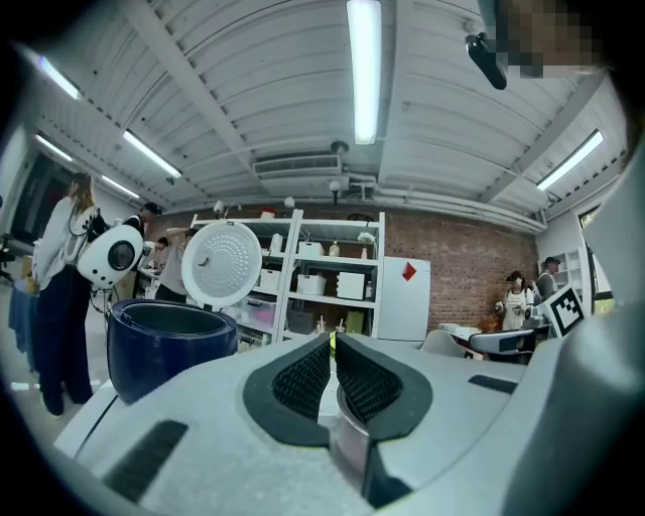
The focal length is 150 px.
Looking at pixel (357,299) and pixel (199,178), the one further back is pixel (199,178).
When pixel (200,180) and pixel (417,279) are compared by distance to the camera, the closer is pixel (417,279).
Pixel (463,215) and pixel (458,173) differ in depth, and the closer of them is pixel (458,173).
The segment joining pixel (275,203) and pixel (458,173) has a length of three hundred one centimetres.
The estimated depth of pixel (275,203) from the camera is two hundred fifty-seven centimetres.
